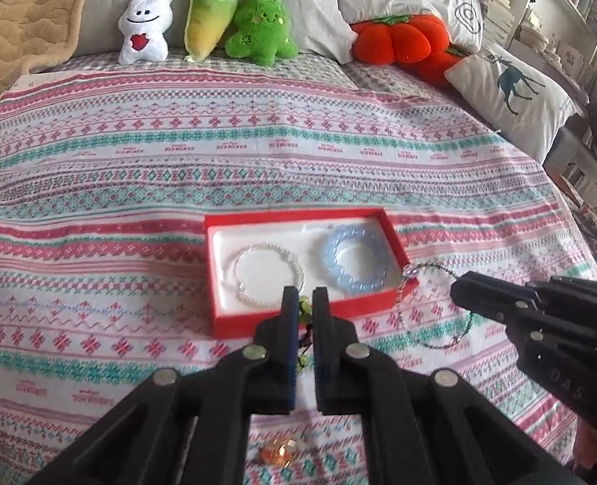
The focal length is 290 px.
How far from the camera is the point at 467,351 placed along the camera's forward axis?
265mm

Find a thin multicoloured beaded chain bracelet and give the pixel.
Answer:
(428, 304)

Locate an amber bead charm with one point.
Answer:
[278, 448]

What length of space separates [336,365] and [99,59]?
747 millimetres

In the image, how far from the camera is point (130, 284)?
0.223 meters

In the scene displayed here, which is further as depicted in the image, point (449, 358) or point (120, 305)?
point (449, 358)

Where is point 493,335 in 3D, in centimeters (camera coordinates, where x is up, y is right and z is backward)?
(-11.9, 23.8, -28.3)

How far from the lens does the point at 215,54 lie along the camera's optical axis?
0.526m

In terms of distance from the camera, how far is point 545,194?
443 millimetres

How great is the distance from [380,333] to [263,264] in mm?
133

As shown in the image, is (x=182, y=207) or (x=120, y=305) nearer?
(x=120, y=305)

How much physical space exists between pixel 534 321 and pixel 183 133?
0.417 metres

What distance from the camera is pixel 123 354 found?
0.186 metres

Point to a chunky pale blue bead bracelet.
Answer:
(355, 259)

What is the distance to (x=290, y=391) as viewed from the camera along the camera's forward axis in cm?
7.0

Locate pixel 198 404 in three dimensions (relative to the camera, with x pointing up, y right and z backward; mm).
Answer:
(-44, -27, -66)

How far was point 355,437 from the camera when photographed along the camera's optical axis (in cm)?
20.0

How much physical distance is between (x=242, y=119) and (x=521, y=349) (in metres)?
0.411

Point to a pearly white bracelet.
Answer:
(268,273)

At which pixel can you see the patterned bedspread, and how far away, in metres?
(128, 192), 0.267 metres

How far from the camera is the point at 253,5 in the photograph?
451 mm

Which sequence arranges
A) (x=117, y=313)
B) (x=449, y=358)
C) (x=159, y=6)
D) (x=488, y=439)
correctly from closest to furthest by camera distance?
(x=488, y=439)
(x=117, y=313)
(x=449, y=358)
(x=159, y=6)

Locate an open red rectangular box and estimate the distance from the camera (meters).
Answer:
[353, 307], 0.238 meters
